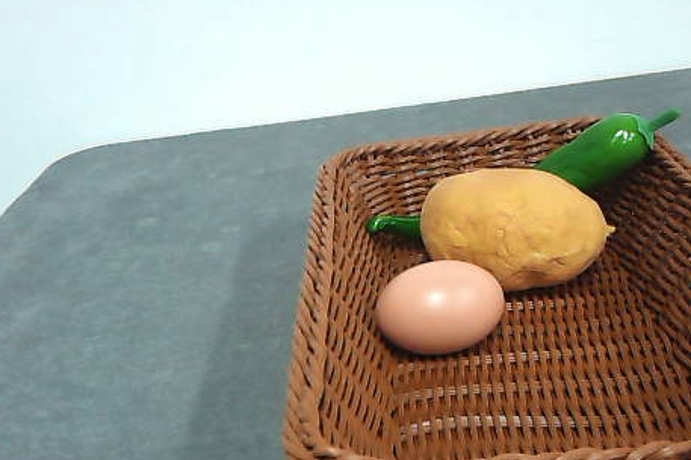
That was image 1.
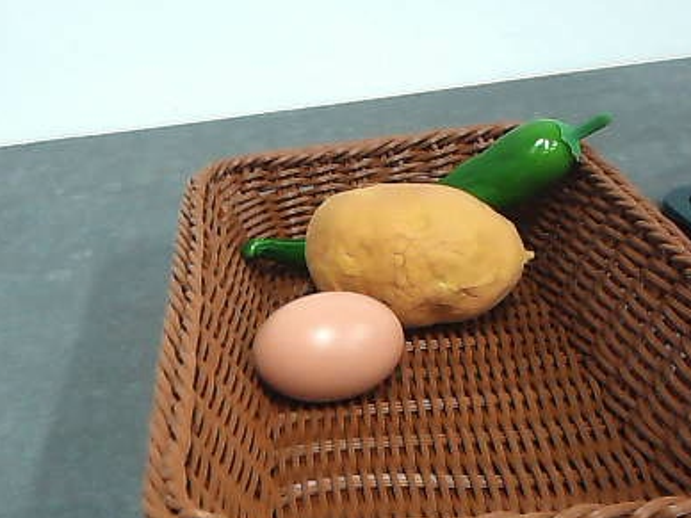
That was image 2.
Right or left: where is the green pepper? right
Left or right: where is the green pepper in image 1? right
